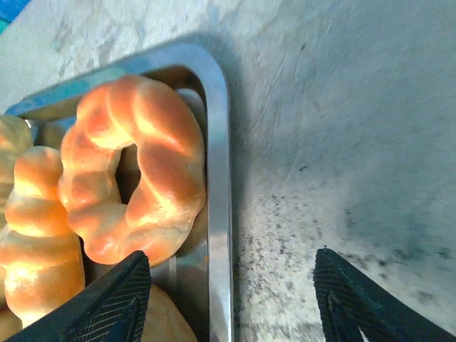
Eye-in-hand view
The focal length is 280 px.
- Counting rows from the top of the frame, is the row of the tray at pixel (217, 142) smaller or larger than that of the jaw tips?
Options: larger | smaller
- smaller
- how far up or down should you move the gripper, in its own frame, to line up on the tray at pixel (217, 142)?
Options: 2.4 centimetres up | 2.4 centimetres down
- 2.4 centimetres up
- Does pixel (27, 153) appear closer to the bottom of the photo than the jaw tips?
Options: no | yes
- no
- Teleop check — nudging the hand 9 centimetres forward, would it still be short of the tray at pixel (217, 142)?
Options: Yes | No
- No
